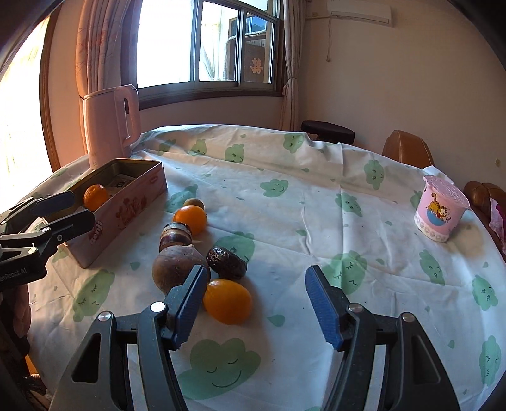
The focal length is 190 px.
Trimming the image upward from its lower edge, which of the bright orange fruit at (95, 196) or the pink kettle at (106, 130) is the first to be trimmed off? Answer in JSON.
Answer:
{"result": "the bright orange fruit"}
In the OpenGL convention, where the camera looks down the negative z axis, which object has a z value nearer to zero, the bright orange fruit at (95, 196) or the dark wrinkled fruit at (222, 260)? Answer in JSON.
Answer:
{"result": "the dark wrinkled fruit"}
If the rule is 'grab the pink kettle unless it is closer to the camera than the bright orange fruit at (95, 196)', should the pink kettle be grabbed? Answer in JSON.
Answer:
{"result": "yes"}
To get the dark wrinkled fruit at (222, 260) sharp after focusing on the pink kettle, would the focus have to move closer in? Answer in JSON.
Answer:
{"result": "yes"}
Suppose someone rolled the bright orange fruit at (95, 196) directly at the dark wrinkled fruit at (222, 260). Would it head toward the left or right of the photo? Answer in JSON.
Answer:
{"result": "right"}
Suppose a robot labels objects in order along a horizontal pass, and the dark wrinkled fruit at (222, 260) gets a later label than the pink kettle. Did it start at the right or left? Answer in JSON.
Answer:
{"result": "left"}
